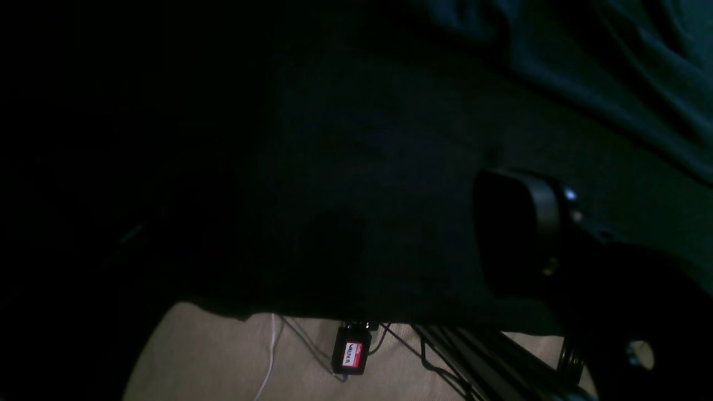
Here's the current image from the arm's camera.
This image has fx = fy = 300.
What distance is the spot at pixel (380, 90) from the camera at? Use a full sentence. Answer: In this image, the depth of the spot at pixel (380, 90) is roughly 17.7 centimetres.
What distance is the spot at pixel (206, 357) from the camera at? Use a full sentence. Answer: In this image, the depth of the spot at pixel (206, 357) is roughly 86.1 centimetres.
What distance is the spot at pixel (693, 93) from the camera at? Use a full sentence. Answer: In this image, the depth of the spot at pixel (693, 93) is roughly 23.7 centimetres.
What distance is the spot at pixel (544, 142) from the camera at? Use a full sentence. Answer: In this image, the depth of the spot at pixel (544, 142) is roughly 21.1 centimetres.
What distance is the spot at pixel (388, 203) from the camera at? Use a full sentence. Answer: In this image, the depth of the spot at pixel (388, 203) is roughly 18.5 centimetres.
What distance is the spot at pixel (590, 120) from the camera at? Use a full sentence. Answer: In this image, the depth of the spot at pixel (590, 120) is roughly 21.9 centimetres.
camera to the spot at pixel (327, 355) distance pls
Use a full sentence. Answer: The camera sees the spot at pixel (327, 355) at a depth of 95.0 centimetres.
Not the pixel distance, the real one: how far is the spot at pixel (544, 142) from the spot at pixel (327, 355)? Use a full sentence. Answer: The real-world distance between the spot at pixel (544, 142) and the spot at pixel (327, 355) is approximately 93.3 centimetres.
